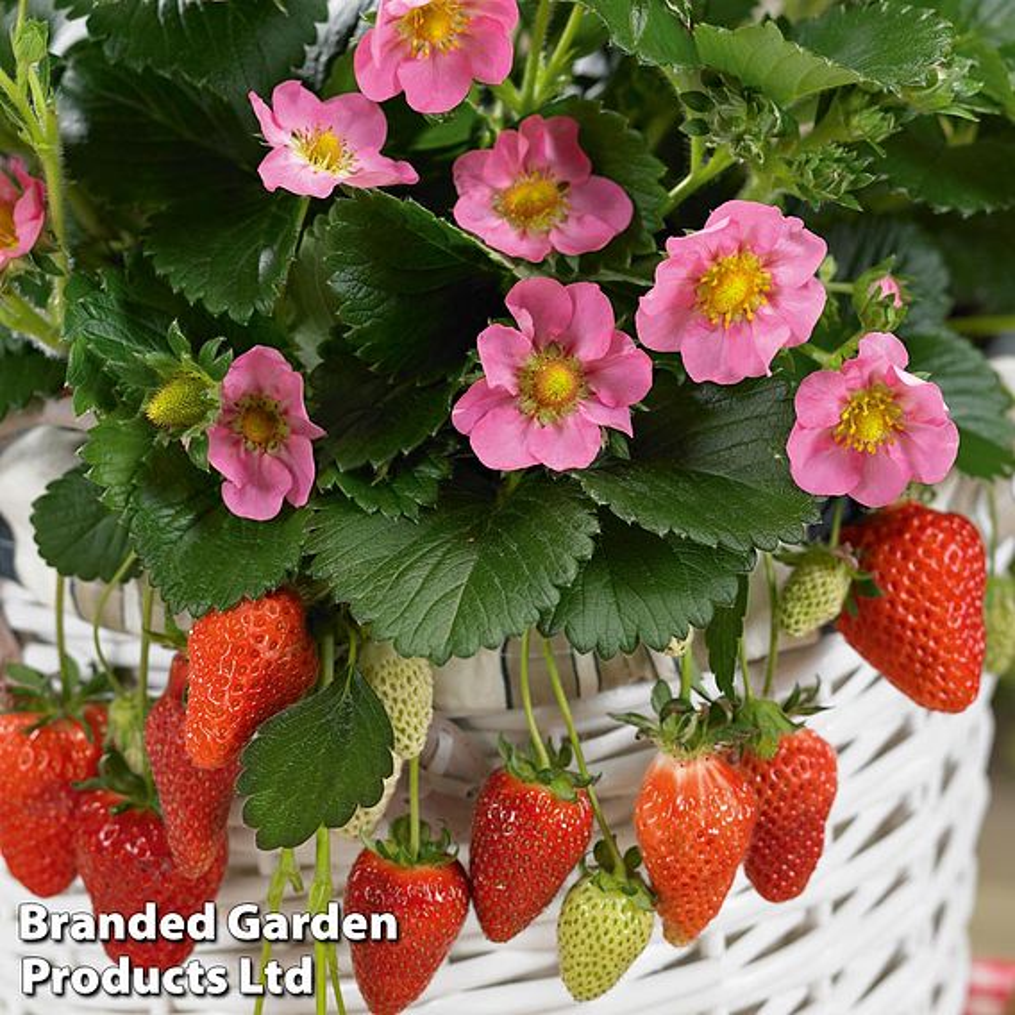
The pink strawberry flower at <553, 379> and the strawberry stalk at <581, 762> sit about 7.9 cm from each other.
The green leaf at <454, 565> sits 42.4 cm from the camera.
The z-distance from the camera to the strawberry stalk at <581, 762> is 45.2 cm.
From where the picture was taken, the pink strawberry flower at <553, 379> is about 42.4 cm away.
